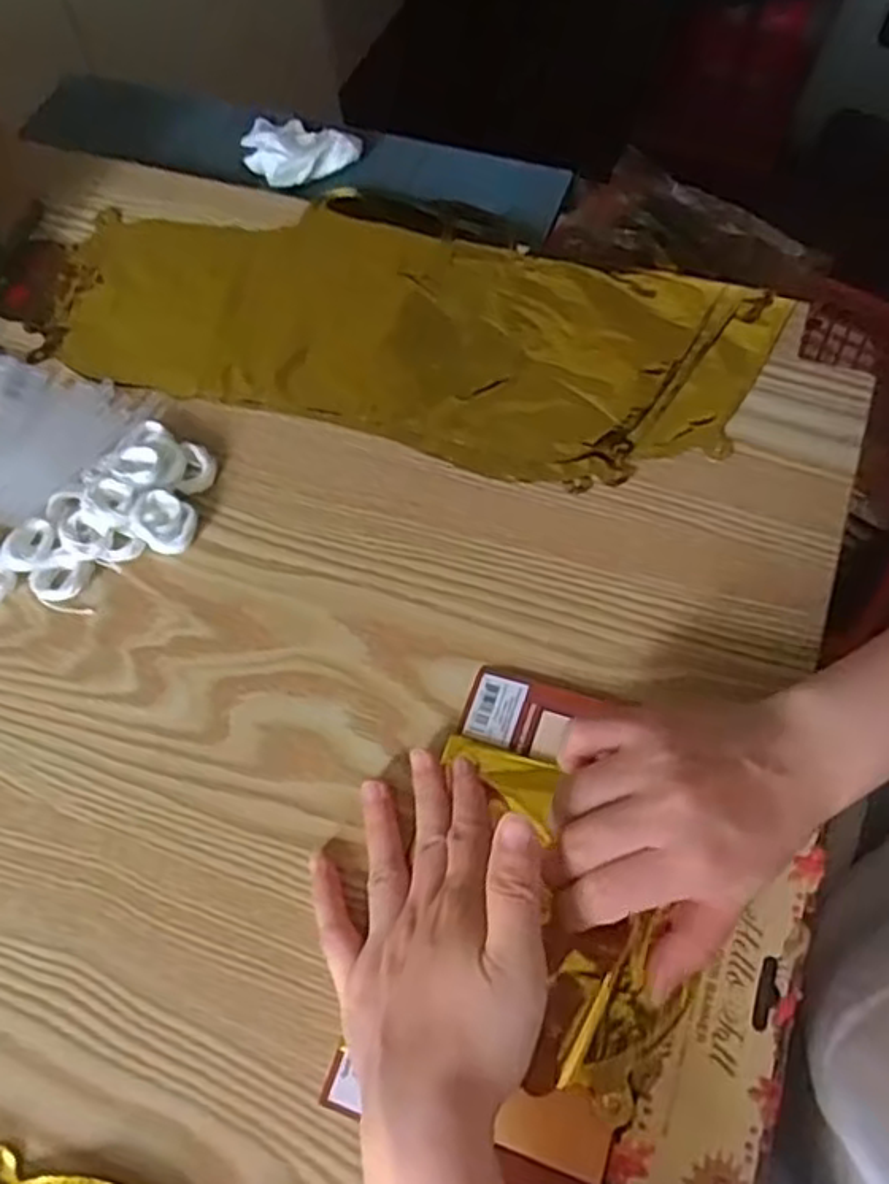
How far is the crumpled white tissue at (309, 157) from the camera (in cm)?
61.2
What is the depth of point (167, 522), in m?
0.454
